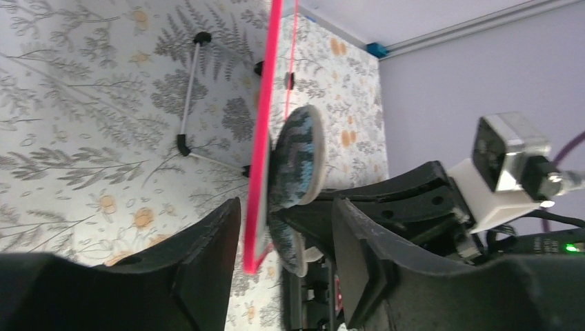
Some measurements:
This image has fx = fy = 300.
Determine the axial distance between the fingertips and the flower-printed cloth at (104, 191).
3.0 in.
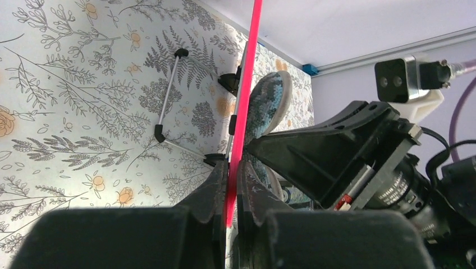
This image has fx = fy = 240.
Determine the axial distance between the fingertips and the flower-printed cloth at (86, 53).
6.6 in.
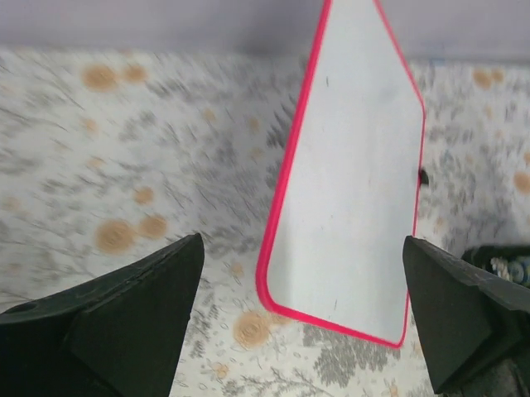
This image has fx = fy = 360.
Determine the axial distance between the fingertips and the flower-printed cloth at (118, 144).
9.4 in.
